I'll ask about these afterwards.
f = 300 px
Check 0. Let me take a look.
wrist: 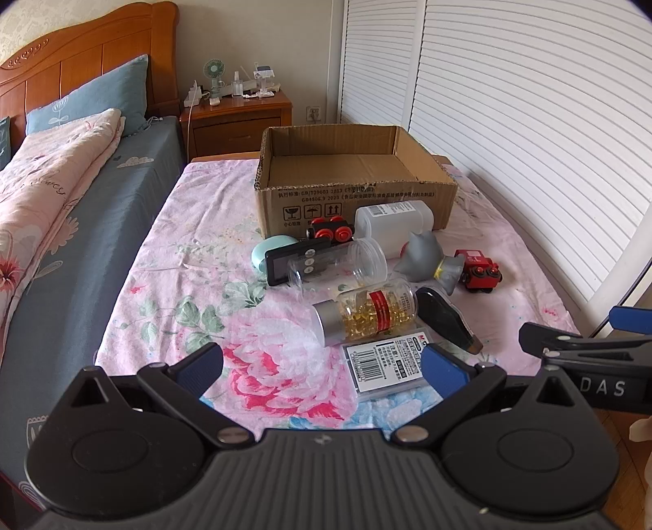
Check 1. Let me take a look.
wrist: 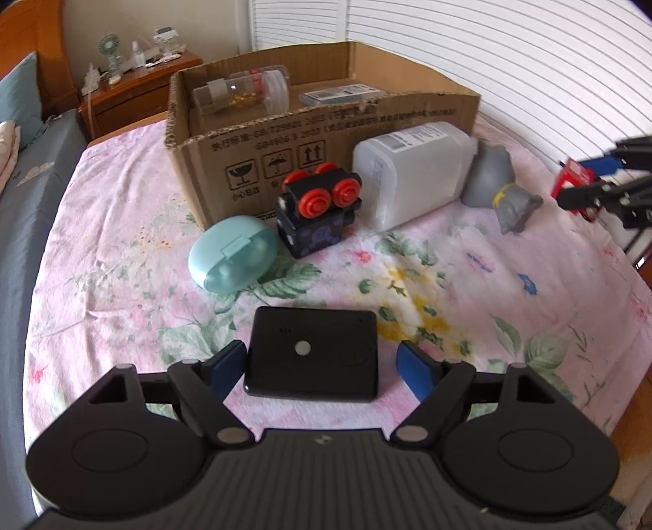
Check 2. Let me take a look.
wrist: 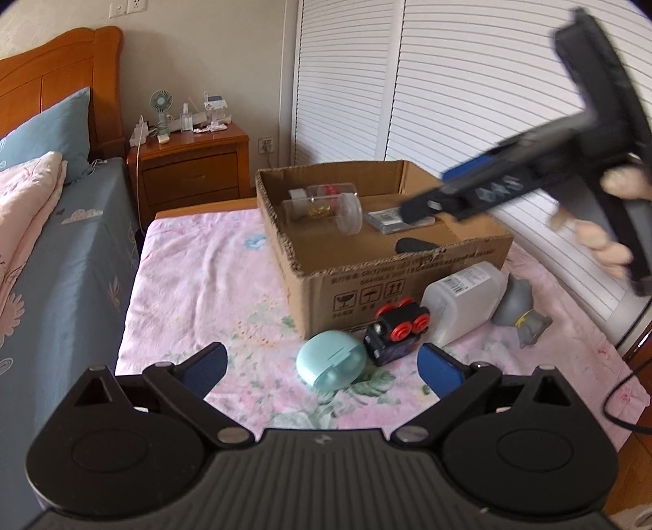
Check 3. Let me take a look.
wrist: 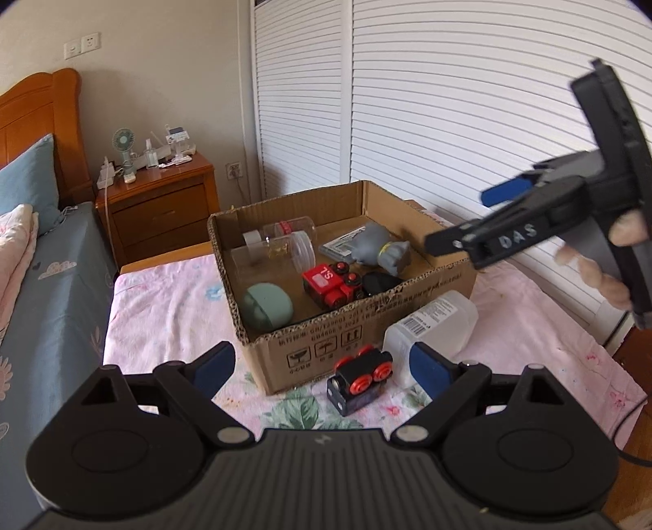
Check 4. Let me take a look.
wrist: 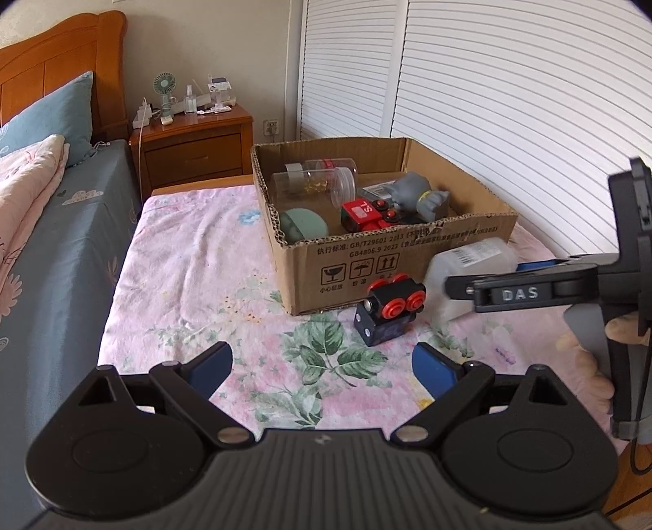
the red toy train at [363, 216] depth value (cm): 30.0
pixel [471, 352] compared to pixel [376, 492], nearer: pixel [376, 492]
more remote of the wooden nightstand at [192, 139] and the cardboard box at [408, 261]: wooden nightstand
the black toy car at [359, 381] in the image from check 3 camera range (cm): 21.3
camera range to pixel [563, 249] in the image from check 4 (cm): 44.1
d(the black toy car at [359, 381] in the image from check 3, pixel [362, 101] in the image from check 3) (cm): 72.5
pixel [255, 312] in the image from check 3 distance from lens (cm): 28.7
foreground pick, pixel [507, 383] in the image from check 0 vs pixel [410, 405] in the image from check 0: pixel [507, 383] in the image from check 0
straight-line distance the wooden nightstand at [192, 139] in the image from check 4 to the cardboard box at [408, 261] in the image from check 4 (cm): 99.4
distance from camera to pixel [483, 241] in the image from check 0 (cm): 39.0
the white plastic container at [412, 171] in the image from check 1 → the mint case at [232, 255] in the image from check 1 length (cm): 11.8
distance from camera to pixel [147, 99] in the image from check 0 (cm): 102.8
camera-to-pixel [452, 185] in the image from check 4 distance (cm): 36.5
